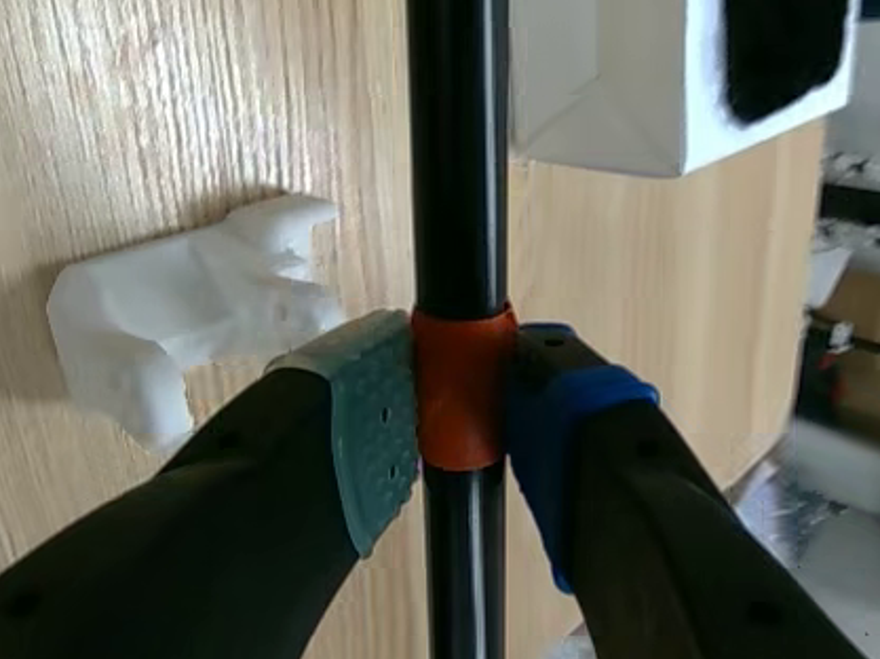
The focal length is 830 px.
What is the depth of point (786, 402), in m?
0.645
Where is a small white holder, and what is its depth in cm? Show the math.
Pixel: (159, 309)
Opposite edges: (66, 375), (326, 287)
Size in pixels = sqrt((326 - 66)^2 + (375 - 287)^2) = 274 px
Physical size: about 6.7 cm
Depth = focal length * physical size / size in pixels = 830 * 6.7 / 274 = 20.3 cm
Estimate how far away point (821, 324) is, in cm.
180.0
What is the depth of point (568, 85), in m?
0.305
